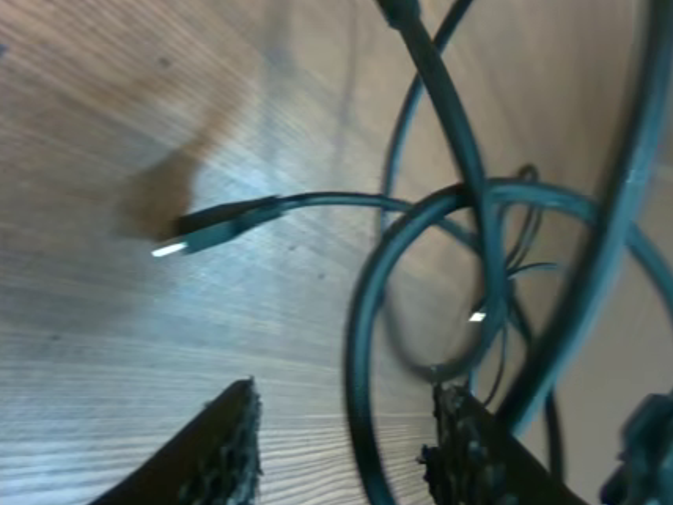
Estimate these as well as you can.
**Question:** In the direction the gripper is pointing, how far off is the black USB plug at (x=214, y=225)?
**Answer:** 0.131 m in the pointing direction.

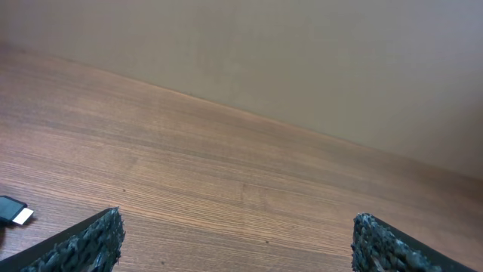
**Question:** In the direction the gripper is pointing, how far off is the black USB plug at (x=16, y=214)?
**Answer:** 0.104 m in the pointing direction.

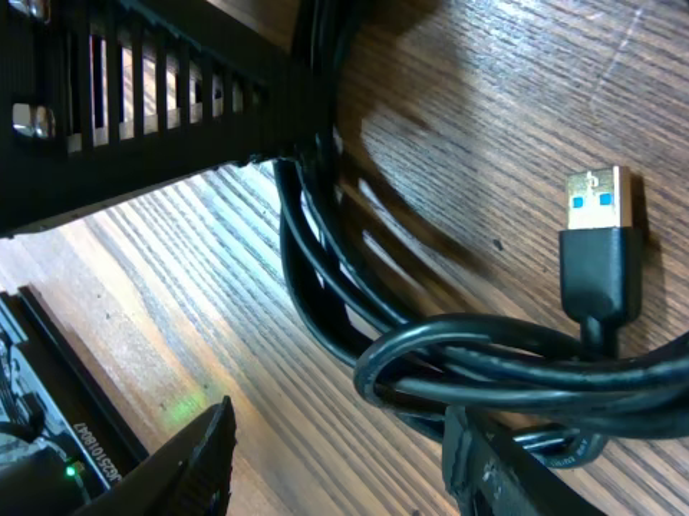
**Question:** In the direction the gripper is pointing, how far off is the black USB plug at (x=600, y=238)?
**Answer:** 0.015 m in the pointing direction.

